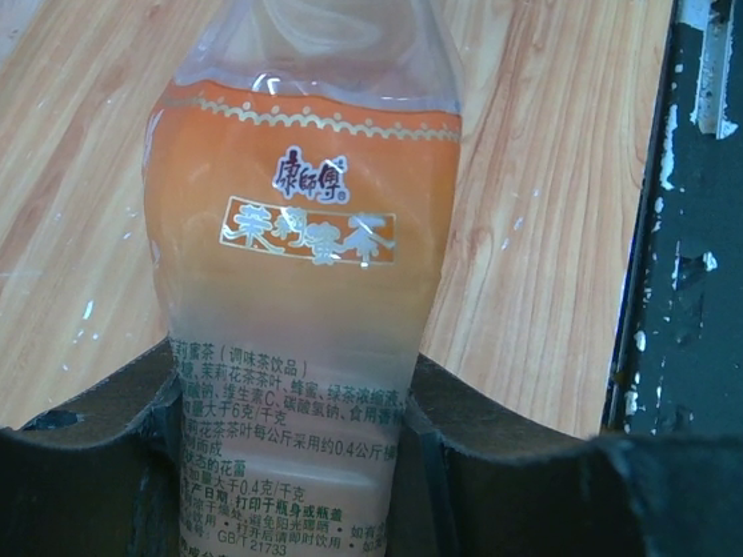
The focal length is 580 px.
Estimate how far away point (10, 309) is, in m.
0.266
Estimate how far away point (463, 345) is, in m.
0.223
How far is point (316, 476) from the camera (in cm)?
8.3
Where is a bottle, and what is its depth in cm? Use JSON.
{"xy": [300, 163], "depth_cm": 8.0}
